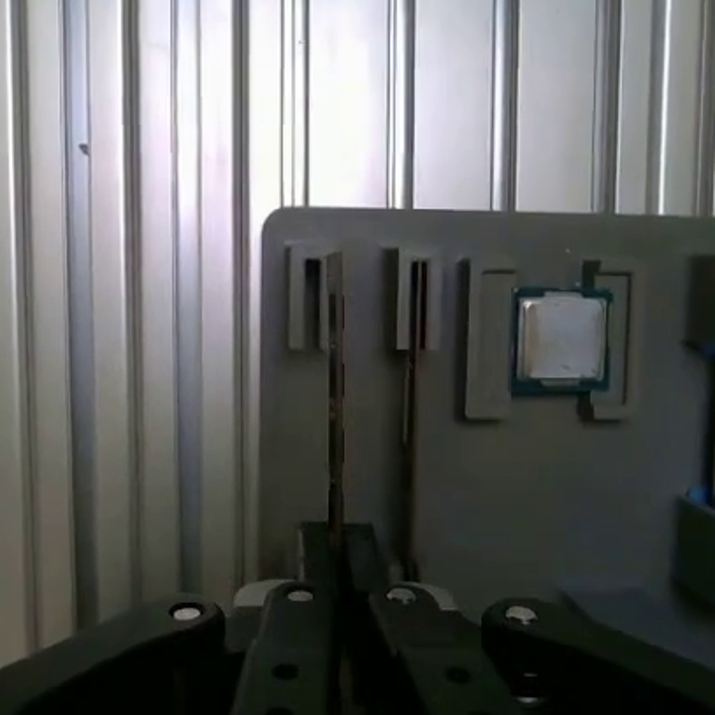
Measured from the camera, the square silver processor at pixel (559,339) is twenty-four centimetres away.
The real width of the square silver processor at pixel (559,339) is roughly three centimetres.
